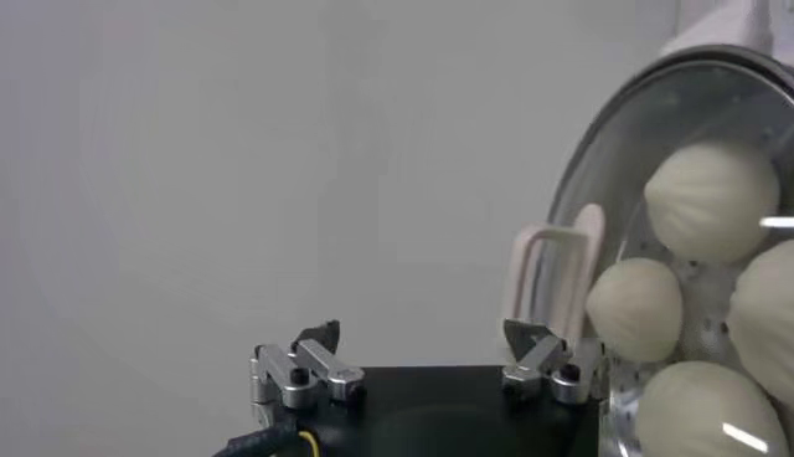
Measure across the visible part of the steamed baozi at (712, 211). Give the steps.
Real size ~ 7.3 cm
Opposite edges: (712, 142), (712, 261)
Size in the image = 261 - 142 = 119 px
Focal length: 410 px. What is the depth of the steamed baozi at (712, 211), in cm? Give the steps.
Depth = focal length * real size / size in the image = 410 * 7.3 / 119 = 25.2 cm
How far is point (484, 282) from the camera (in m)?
0.596
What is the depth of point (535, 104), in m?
0.595
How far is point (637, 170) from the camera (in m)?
0.334
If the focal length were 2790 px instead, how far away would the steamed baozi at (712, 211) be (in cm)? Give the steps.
Depth = focal length * real size / size in the image = 2790 * 7.3 / 119 = 171.2 cm
